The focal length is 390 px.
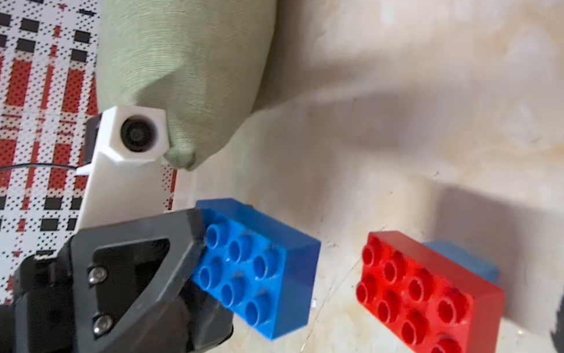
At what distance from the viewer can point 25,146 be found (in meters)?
0.710

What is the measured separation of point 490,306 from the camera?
0.459 ft

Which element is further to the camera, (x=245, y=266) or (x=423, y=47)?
(x=423, y=47)

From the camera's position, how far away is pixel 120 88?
0.326 m

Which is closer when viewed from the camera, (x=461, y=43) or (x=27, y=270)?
(x=461, y=43)

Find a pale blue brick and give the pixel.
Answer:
[464, 255]

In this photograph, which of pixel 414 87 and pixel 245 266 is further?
pixel 414 87

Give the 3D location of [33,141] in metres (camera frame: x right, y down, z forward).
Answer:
(-0.381, -0.061, 0.713)

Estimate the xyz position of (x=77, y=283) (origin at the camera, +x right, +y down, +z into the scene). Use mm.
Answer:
(-93, 44, 221)

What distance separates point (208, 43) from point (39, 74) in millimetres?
535

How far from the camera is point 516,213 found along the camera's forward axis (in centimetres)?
15.9

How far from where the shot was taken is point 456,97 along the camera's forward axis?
0.190 m

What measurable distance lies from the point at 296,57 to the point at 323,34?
0.047 metres

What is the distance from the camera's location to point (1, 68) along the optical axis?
2.245 ft

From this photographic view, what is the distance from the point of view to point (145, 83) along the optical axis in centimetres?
29.6

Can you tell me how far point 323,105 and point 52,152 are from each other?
1.879 feet

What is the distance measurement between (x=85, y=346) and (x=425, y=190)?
0.571ft

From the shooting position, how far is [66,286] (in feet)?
0.758

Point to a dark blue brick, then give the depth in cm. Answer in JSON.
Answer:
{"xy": [256, 270], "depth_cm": 15.7}
